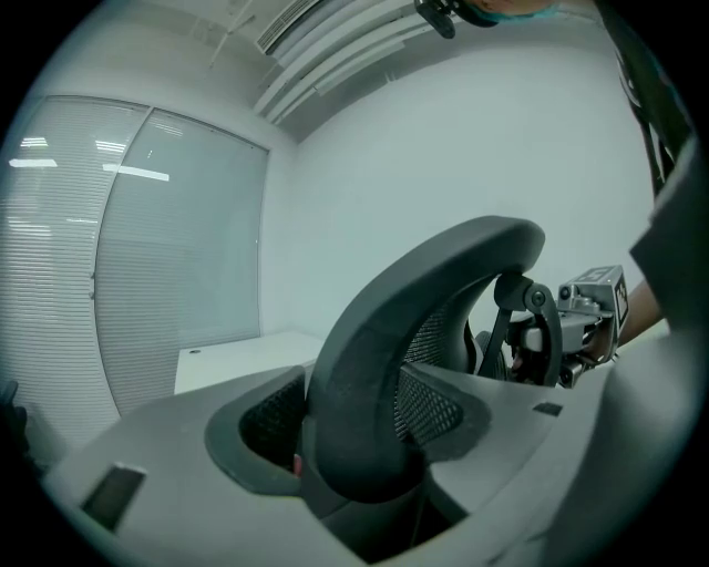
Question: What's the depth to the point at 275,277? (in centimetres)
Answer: 127.7 cm

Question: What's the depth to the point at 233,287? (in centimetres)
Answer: 101.0 cm

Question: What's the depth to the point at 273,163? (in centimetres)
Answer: 124.3 cm

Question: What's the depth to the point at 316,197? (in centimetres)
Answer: 119.3 cm

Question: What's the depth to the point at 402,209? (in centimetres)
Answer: 80.1 cm

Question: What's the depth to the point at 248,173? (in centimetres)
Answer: 107.3 cm

